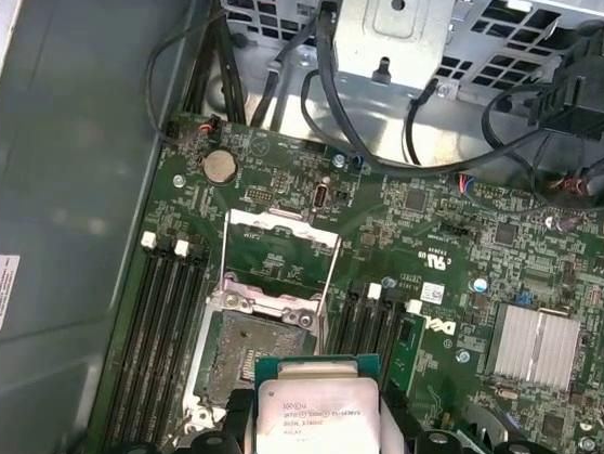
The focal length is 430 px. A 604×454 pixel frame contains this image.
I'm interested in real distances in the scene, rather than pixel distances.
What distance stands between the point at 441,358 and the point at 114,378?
0.199 m

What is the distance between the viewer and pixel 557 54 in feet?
0.754

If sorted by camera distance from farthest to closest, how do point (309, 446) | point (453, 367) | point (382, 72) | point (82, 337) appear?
1. point (453, 367)
2. point (82, 337)
3. point (382, 72)
4. point (309, 446)

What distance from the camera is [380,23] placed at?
192 millimetres

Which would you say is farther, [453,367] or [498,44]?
[453,367]

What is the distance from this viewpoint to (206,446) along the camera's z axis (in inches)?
3.95

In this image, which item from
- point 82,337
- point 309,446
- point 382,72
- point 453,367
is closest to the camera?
point 309,446

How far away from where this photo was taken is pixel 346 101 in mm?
288

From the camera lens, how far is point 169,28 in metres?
0.249

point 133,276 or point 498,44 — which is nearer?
point 498,44

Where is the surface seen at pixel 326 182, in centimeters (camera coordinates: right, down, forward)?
(1.4, -2.6, 25.8)

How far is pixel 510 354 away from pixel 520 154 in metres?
0.121

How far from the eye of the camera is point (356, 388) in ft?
0.496

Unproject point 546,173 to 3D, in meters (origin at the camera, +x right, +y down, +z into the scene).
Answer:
(0.154, -0.033, 0.274)

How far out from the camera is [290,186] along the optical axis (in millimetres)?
269

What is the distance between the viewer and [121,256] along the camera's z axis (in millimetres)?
255

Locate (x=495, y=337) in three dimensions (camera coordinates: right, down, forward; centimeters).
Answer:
(11.5, 6.6, 25.4)

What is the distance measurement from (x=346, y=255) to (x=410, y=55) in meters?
0.120

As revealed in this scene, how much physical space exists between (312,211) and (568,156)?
16.6cm

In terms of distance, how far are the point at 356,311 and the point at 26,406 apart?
176 millimetres

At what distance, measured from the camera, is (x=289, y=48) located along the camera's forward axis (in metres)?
0.280

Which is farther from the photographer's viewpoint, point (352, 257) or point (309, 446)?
point (352, 257)
